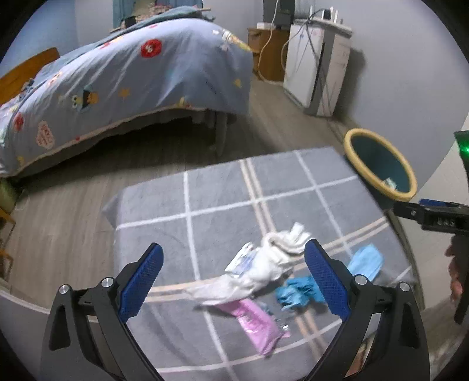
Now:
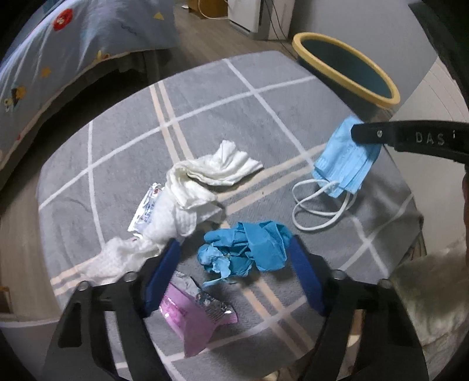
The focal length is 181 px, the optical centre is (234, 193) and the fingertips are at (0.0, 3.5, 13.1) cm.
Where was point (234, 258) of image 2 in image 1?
[302, 294]
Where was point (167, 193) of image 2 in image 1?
[263, 252]
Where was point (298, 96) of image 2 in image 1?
[344, 193]
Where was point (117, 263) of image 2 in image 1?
[227, 290]
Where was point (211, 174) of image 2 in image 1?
[288, 245]
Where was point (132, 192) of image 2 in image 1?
[229, 244]
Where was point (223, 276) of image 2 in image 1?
[293, 304]
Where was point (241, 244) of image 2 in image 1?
[308, 286]
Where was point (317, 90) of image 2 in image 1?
[357, 189]
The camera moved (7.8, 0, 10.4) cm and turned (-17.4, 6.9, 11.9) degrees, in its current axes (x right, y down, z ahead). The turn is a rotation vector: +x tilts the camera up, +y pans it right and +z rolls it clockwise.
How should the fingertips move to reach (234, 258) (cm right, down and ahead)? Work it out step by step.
Match in image 1: (302, 294)
Lens distortion: too large to triangulate
Depth: about 12.5 cm
Right of the camera: about -0.1 cm
Down from the camera: about 4.7 cm
Offset = (right, down, depth) - fingertips = (-0.1, 4.7, 12.5) - (0.0, 3.5, 13.1) = (-0.1, 1.2, -0.6) cm
Is that point where the fingertips would close? maybe
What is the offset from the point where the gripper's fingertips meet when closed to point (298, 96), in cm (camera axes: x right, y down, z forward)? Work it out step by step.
Match in image 1: (344, 193)
Lens distortion: too large to triangulate
Depth: about 22.3 cm
Right of the camera: about 9.2 cm
Down from the camera: about -14.1 cm
Offset = (right, down, depth) - fingertips = (9.2, -14.1, 22.3) - (0.0, 3.5, 13.1) = (9.2, -17.6, 9.2) cm
Is that point where the fingertips would close? no
